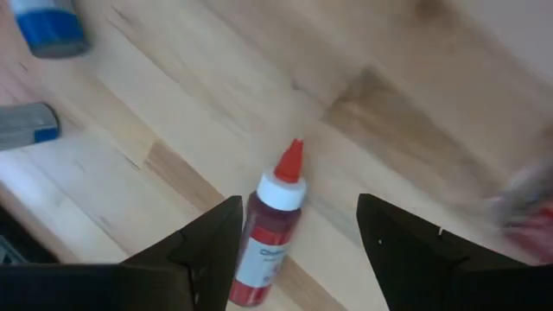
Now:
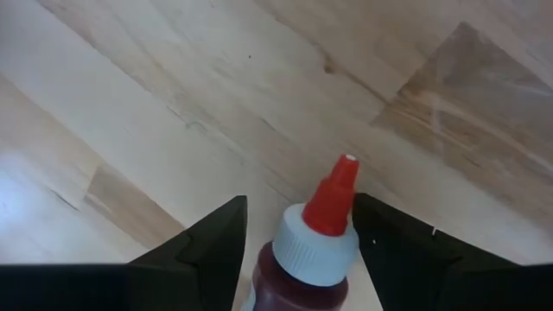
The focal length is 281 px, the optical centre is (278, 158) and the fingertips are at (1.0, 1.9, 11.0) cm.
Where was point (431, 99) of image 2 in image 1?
[352, 107]
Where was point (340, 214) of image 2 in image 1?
[294, 171]
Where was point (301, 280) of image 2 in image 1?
[272, 206]
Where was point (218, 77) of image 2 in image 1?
[232, 90]
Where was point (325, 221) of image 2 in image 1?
[286, 174]
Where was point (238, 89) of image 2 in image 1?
[243, 97]
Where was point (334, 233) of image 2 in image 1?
[292, 182]
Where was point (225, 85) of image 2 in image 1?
[236, 95]
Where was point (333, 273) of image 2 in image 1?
[290, 203]
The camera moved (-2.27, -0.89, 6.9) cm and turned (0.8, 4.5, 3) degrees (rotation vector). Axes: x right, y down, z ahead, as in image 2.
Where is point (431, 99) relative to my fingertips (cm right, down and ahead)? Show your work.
Same point in image 1: (352, 107)
Lens distortion: small
With the camera's turn undone = (352, 107) rotated by (-0.8, -4.5, -3) degrees = (326, 109)
Shift in x = 326 - 431 = -105 px
Pixels from centre = 326 - 278 = 48 px
Depth = (focal length * move right - pixels from centre * move ahead) / shift = (281 * (-2.27) - 48 * 6.9) / (-105) = (-637.87 - 331.2) / (-105) = -969.07 / (-105) = 9.2 cm
Right of the camera = (x - centre x) * depth / focal length = (431 - 278) * 9.2 / 281 = 5.0 cm
Down from the camera = (y - centre y) * depth / focal length = (99 - 158) * 9.2 / 281 = -1.9 cm
From the fingertips = (right, down, depth) - fingertips = (5.0, -1.9, 9.2) - (1.0, 1.9, 11.0) = (4.0, -3.8, -1.8) cm
Between the fingers? no
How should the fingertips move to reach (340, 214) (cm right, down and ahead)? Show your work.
Same point in image 1: (294, 171)
Lens distortion: small
With the camera's turn undone = (294, 171) rotated by (-0.8, -4.5, -3) degrees = (273, 175)
Shift in x = 273 - 340 = -67 px
Pixels from centre = 273 - 278 = -5 px
Depth = (focal length * move right - pixels from centre * move ahead) / shift = (281 * (-2.27) - (-5) * 6.9) / (-67) = (-637.87 - (-34.5)) / (-67) = -603.37 / (-67) = 9.0 cm
Right of the camera = (x - centre x) * depth / focal length = (340 - 278) * 9.0 / 281 = 2.0 cm
Down from the camera = (y - centre y) * depth / focal length = (214 - 158) * 9.0 / 281 = 1.8 cm
From the fingertips = (right, down, depth) - fingertips = (2.0, 1.8, 9.0) - (1.0, 1.9, 11.0) = (1.0, -0.1, -2.0) cm
Between the fingers? yes
